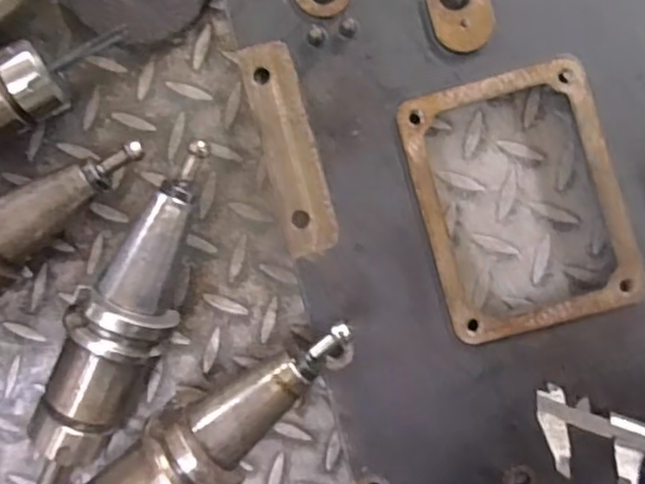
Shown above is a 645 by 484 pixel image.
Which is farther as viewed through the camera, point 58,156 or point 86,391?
point 58,156

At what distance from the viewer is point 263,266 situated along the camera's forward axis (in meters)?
0.423

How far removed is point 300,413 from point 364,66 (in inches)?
8.54

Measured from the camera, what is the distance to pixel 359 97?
0.396 meters

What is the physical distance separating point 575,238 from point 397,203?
0.374 ft

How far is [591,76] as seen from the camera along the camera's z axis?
392 mm

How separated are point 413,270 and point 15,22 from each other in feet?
0.961

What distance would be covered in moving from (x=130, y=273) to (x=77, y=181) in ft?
0.210

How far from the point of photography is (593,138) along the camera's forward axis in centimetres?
39.0

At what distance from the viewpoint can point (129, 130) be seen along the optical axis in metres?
0.424

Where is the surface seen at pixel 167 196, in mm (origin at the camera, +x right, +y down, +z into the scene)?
(-87, -26, 374)

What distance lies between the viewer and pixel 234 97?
1.366ft

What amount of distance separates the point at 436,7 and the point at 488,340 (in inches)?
7.77

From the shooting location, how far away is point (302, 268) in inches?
15.65

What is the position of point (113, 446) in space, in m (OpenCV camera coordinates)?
(-0.130, 0.126, 0.425)

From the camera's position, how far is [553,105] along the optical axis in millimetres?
411

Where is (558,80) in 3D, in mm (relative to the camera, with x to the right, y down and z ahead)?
(137, -94, 388)

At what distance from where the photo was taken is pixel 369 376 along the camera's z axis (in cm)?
40.7

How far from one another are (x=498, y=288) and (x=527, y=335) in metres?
0.033
